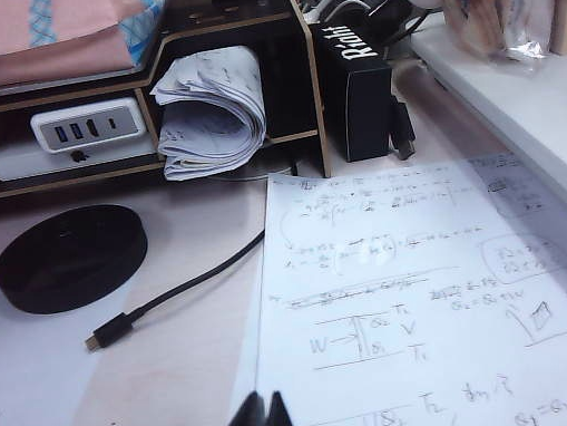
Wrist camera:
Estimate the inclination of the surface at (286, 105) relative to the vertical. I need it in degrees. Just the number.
89
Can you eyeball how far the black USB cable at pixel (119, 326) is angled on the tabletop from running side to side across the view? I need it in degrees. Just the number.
18
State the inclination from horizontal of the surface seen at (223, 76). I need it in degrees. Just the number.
30
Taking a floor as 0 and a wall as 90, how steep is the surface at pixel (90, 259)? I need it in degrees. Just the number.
8
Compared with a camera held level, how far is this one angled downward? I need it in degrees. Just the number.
34
